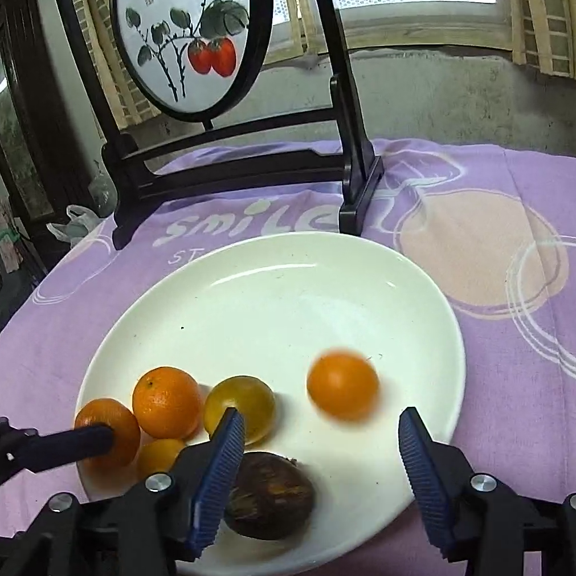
the orange fruit at pixel (341, 384) physical width (cm): 3.8
the yellow fruit at pixel (246, 394) or the dark fruit at pixel (271, 499) nearer camera: dark fruit
